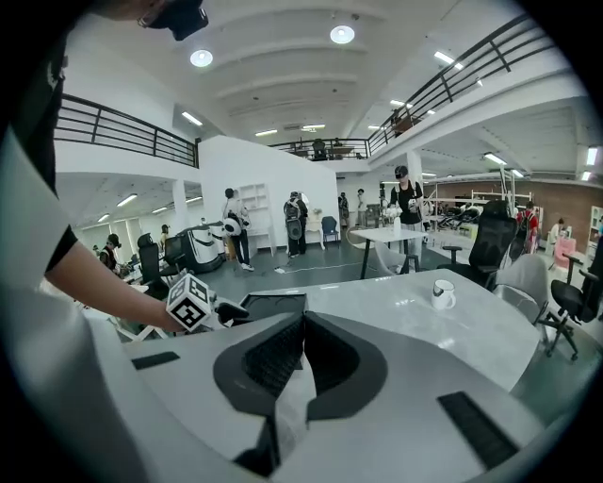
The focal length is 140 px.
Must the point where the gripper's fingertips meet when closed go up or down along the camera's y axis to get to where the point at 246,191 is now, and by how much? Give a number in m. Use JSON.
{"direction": "up", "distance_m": 1.429}

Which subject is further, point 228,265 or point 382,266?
point 228,265

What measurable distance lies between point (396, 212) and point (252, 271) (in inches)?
107.42

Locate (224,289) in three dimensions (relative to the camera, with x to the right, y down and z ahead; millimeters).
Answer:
(-1372, 816, 2210)

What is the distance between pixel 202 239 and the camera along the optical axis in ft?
9.366

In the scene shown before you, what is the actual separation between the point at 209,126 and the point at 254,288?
6.549 meters

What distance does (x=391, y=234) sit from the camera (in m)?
1.445

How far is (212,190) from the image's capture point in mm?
3644

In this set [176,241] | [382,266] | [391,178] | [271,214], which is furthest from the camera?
[391,178]

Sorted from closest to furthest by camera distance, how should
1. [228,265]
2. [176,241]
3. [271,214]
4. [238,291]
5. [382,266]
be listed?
[382,266], [238,291], [176,241], [228,265], [271,214]

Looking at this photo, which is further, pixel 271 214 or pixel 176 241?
pixel 271 214

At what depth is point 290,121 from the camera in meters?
6.013

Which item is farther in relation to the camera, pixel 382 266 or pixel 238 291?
pixel 238 291

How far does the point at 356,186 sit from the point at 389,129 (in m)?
2.491

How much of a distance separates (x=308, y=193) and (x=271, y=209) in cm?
110.6

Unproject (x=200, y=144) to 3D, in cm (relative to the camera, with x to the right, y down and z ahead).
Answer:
(-323.0, -302.9, 332.5)

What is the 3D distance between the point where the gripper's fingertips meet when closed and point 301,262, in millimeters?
2981

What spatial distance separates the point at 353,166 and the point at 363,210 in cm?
188.4

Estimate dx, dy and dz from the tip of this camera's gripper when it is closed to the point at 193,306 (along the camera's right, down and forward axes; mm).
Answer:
(-196, 65, 103)

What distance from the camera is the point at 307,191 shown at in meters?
3.773

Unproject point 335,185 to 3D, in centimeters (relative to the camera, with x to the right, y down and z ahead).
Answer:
(89.6, -159.0, 378.0)

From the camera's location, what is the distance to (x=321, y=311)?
52.2 cm

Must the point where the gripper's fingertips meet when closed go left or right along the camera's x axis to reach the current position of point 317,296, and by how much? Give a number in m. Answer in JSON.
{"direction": "right", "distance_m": 0.067}

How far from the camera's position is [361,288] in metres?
0.640

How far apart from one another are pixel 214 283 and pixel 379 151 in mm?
5799

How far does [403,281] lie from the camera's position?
62.3 centimetres

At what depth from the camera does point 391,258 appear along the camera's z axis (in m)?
1.173
